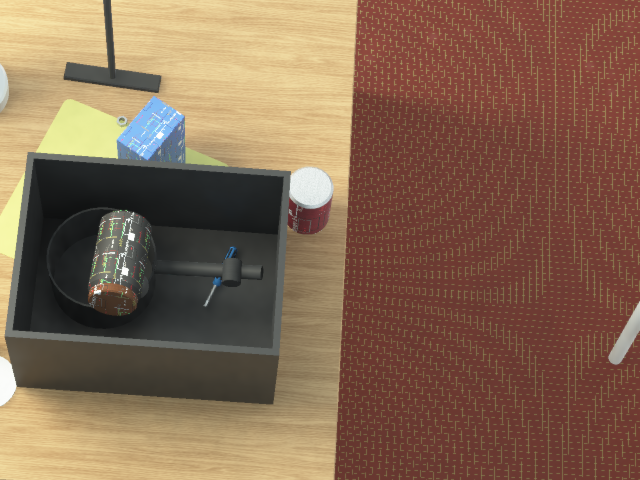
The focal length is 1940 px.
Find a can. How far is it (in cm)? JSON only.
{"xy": [309, 200], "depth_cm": 305.1}
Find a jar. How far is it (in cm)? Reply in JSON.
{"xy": [119, 263], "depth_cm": 287.1}
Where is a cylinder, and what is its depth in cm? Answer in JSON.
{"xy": [231, 272], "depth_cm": 296.7}
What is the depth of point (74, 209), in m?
3.091
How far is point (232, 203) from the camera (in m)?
3.040
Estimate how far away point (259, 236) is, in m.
3.137
